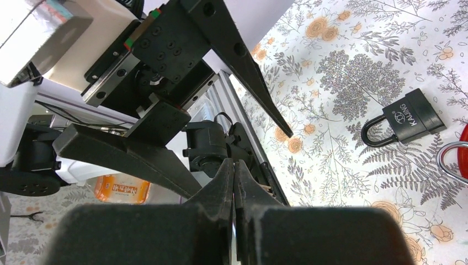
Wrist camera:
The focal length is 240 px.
Teleop here, how wide is the black padlock so I can set the jaws? (Unit: cm) A rough figure will do. Answer in JSON.
Answer:
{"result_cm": 5}
